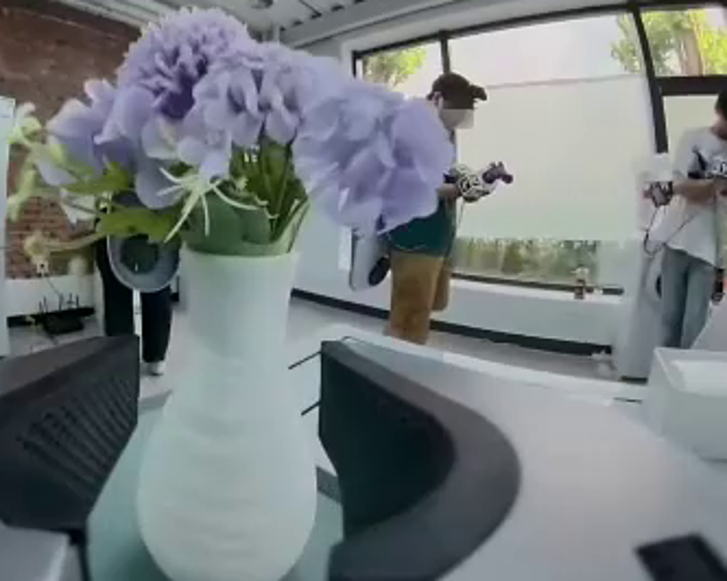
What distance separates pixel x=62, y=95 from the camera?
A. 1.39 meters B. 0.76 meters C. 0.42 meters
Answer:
A
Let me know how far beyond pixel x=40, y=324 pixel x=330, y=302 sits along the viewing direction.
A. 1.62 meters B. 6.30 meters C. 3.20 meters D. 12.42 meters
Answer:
A
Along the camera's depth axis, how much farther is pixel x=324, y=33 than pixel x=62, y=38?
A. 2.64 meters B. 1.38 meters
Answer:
B
